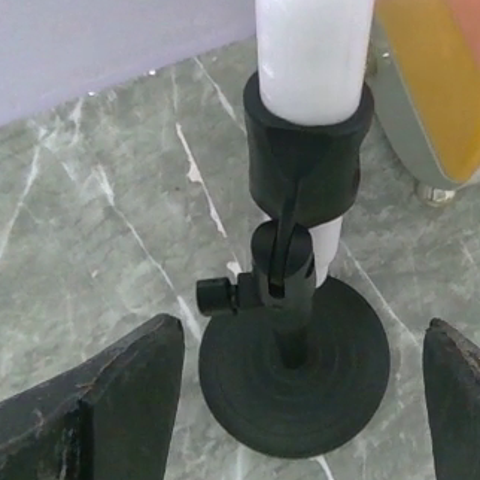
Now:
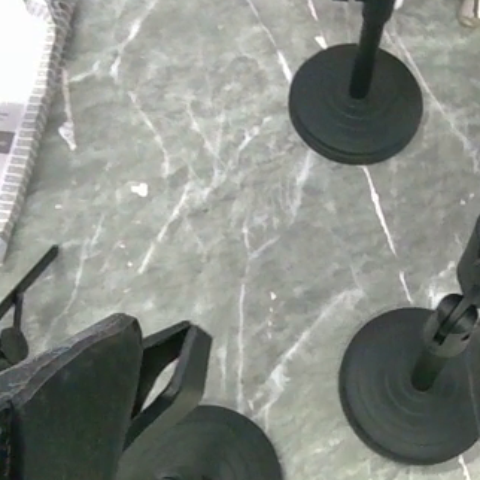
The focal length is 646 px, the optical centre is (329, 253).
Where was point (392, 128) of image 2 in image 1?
[351, 399]
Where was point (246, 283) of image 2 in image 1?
out of view
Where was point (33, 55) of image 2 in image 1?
out of view
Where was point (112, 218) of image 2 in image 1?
out of view
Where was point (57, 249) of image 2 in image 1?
out of view
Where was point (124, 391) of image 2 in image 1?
on the gripper
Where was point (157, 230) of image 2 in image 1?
out of view
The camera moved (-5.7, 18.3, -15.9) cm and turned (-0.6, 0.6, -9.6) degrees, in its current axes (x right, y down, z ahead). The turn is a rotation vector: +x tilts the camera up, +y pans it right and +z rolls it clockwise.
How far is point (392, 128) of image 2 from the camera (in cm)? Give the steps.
In image 1: (351, 399)
Lens distortion: small
Without the rotation = (351, 399) rotated by (0.6, -0.6, 9.6) degrees = (320, 393)
Shift in y = 393 - 128 = 265 px
Pixels from centre = 393 - 253 = 140 px
Depth = (focal length × move down - pixels from centre × move ahead) / shift = (646 × 18.3 - 140 × (-15.9)) / 265 = (11821.8 - (-2226)) / 265 = 14047.8 / 265 = 53.0 cm
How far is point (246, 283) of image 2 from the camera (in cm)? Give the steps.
In image 1: out of view, so can't triangulate
Estimated depth ≈ 49.1 cm
